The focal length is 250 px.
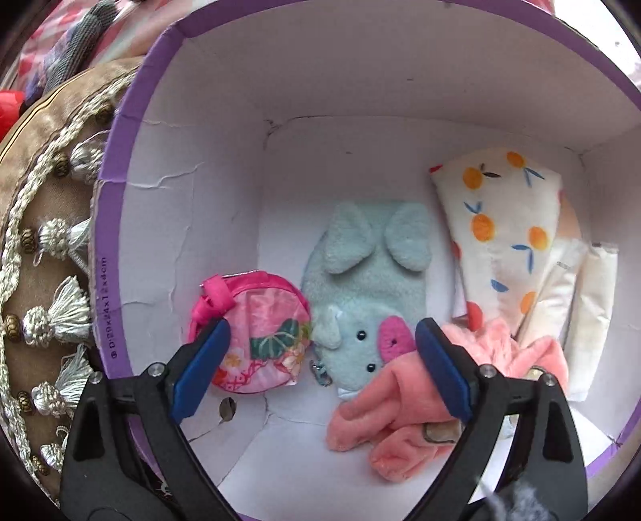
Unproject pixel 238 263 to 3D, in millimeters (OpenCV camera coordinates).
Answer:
(-54, 8, 146)

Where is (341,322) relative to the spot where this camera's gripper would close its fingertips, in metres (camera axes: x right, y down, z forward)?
(0.009, 0.006, 0.008)

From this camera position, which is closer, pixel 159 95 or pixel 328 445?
pixel 159 95

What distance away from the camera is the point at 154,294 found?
0.086 m

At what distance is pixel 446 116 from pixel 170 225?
17.8cm

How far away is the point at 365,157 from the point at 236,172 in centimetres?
8.3

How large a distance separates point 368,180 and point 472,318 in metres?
0.110

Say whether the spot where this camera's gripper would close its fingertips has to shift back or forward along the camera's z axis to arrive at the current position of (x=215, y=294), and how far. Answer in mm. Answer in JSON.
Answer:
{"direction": "back", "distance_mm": 20}

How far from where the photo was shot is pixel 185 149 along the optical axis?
9.4 cm

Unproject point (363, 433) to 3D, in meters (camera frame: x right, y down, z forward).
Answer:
(0.023, 0.110, 0.116)

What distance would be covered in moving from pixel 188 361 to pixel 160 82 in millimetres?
110

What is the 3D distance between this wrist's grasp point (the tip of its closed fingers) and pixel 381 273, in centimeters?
4.0

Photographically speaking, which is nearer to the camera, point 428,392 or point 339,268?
point 428,392

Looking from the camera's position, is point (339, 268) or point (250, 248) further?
point (250, 248)

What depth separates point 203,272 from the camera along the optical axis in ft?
0.382

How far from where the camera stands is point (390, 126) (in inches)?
5.87

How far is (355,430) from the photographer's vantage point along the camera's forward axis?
11.8 centimetres

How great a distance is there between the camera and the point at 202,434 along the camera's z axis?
0.329ft

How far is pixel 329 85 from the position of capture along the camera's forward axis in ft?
0.396

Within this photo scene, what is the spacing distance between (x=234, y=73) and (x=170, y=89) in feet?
0.137

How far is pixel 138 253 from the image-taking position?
0.077 m

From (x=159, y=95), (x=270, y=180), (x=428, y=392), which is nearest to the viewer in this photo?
(x=159, y=95)

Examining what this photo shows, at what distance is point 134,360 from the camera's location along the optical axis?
0.071m

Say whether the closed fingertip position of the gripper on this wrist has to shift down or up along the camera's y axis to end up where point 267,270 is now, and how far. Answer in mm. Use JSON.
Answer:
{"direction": "up", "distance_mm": 22}

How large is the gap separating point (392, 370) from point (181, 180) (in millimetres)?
134

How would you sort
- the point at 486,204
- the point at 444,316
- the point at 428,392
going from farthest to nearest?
the point at 444,316, the point at 486,204, the point at 428,392

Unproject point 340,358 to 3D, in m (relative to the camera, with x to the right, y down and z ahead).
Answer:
(0.010, 0.064, 0.134)
